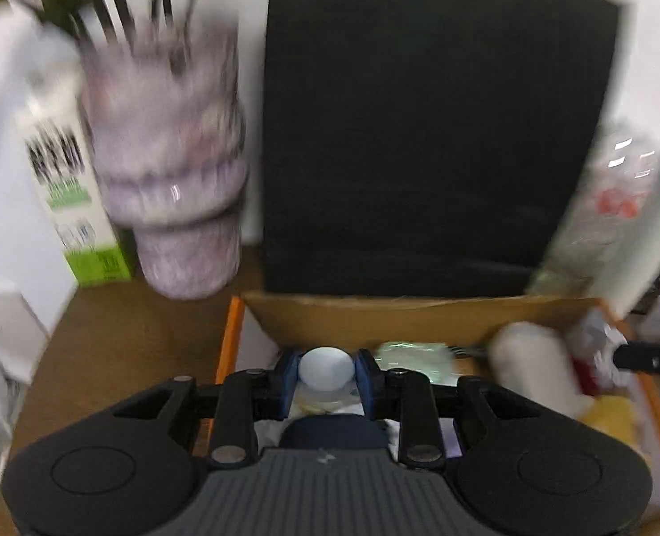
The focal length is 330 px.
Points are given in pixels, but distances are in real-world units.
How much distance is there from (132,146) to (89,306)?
0.19 metres

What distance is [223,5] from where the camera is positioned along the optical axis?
6.32 inches

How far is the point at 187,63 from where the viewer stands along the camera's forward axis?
0.533 ft

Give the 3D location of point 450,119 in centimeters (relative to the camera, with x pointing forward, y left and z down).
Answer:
(19.5, -8.0, -9.9)

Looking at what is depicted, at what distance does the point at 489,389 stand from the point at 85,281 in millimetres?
374

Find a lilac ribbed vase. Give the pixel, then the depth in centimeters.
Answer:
(175, 177), 20.6 centimeters

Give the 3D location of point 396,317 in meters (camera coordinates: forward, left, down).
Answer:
(0.229, -0.047, 0.035)

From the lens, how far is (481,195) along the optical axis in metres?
0.23

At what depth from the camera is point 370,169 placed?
22.2 cm

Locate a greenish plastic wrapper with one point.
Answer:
(413, 353)

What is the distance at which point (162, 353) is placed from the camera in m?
0.25

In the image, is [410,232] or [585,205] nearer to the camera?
[410,232]

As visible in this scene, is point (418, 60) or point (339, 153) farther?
point (339, 153)

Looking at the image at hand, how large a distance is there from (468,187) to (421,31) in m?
0.12

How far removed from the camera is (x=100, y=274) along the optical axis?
0.953 ft

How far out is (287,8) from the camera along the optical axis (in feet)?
0.49

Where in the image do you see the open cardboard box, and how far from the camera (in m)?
[375, 316], 0.226 m

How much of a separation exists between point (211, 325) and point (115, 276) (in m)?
0.13

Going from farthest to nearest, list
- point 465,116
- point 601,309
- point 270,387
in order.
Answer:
point 601,309 → point 465,116 → point 270,387

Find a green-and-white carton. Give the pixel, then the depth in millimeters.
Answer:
[77, 200], 232 millimeters

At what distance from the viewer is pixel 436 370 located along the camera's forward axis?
0.20 metres

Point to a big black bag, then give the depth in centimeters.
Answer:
(429,133), 20.3 centimeters
